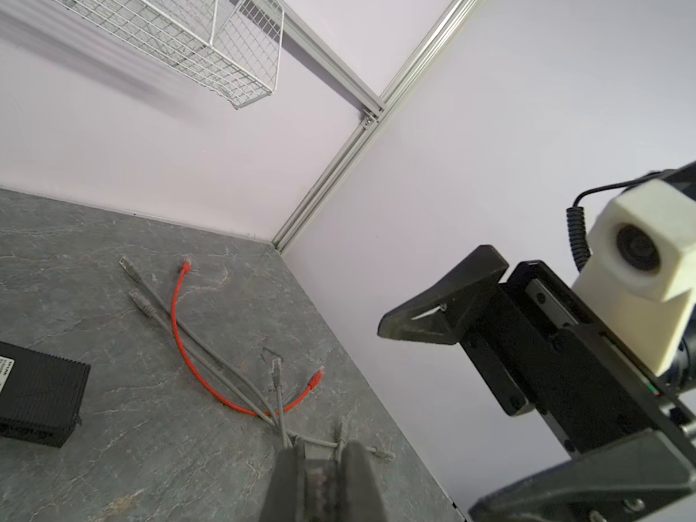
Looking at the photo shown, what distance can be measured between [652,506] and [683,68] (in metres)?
0.778

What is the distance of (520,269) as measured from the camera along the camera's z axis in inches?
9.38

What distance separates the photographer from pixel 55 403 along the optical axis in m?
0.315

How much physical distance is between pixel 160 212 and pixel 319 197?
15.19 inches

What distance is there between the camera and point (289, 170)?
0.865 m

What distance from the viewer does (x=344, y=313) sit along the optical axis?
0.916 metres

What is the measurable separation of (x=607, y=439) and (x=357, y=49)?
0.729 metres

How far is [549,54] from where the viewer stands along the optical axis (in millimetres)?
775

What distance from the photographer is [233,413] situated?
487 millimetres

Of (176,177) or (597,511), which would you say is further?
(176,177)

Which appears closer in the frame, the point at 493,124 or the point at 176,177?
the point at 176,177

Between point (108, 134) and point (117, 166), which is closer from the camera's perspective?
point (108, 134)

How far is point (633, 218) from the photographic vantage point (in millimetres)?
156

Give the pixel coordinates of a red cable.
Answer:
(188,363)

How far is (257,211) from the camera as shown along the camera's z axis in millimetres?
883

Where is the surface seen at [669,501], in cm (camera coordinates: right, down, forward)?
(11.8, 8.3, 15.9)

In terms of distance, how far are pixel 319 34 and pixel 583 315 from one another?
0.624m

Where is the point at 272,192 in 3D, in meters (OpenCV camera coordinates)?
(-0.176, -0.147, 0.877)
